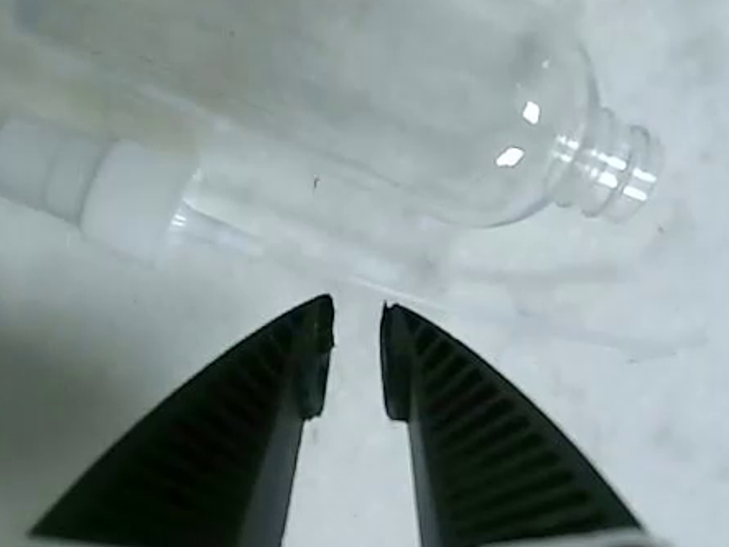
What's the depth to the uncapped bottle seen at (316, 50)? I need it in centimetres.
About 16 centimetres.
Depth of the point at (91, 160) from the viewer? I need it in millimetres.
About 156 millimetres.
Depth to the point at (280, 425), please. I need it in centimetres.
About 11 centimetres.
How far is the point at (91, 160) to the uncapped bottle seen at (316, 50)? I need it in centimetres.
About 5 centimetres.
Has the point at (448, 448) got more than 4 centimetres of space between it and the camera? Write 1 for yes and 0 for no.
1
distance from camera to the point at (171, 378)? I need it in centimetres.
About 19 centimetres.
